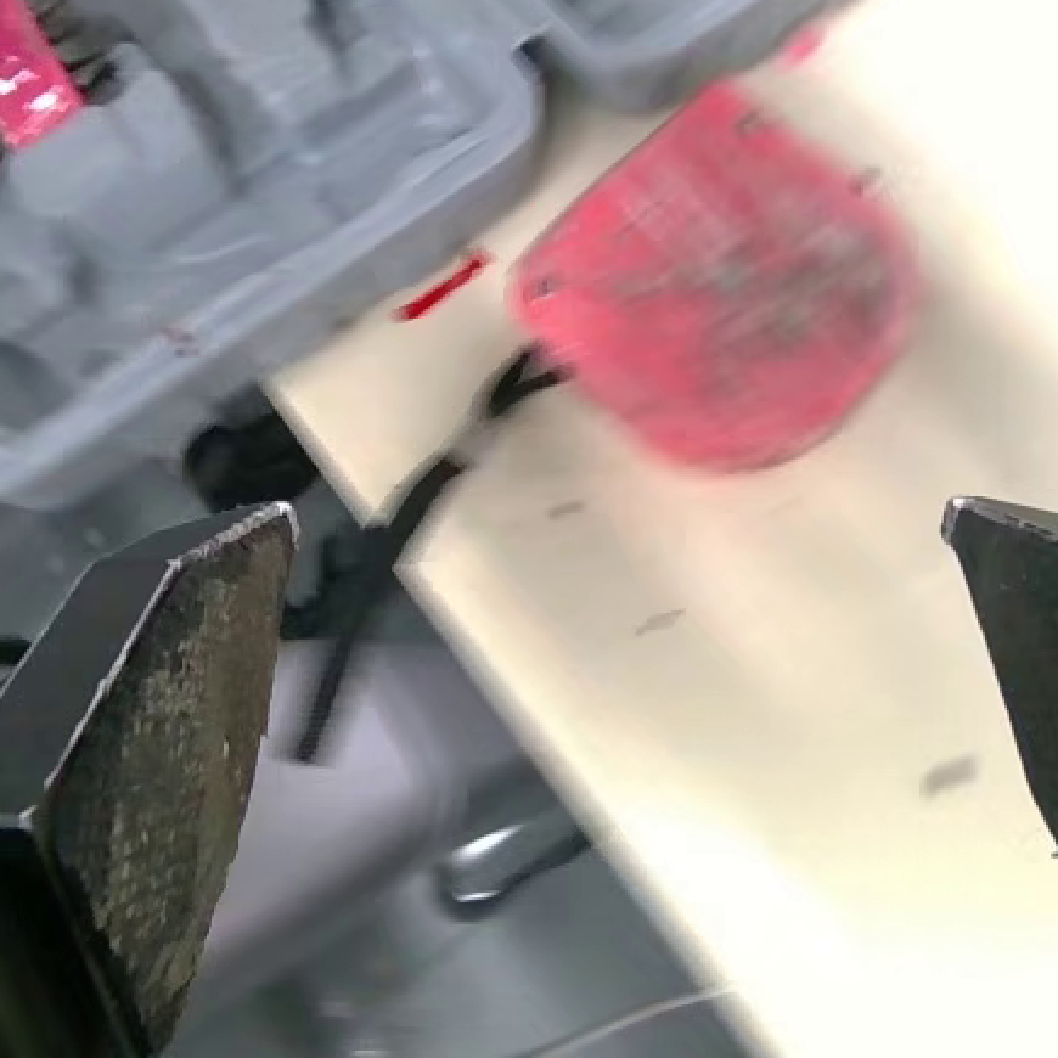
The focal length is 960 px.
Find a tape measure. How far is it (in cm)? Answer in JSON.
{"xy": [723, 295], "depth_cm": 15.5}
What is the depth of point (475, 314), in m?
0.178
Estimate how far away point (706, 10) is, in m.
0.169
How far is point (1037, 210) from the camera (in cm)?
17.4
